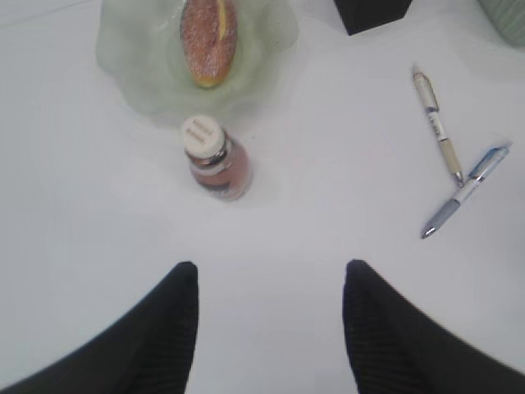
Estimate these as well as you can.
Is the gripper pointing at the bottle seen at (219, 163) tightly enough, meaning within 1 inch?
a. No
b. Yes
a
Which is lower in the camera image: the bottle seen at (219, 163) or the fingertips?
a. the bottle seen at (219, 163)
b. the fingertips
b
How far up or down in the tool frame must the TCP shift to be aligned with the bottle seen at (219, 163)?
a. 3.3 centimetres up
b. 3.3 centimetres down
b
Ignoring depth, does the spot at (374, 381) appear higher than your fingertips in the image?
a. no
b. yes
a
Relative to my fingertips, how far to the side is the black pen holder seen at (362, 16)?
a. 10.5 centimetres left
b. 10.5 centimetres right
b
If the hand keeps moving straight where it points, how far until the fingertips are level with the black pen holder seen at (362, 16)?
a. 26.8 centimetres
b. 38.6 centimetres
b
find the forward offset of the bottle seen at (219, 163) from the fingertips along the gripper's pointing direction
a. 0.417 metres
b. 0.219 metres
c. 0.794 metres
b
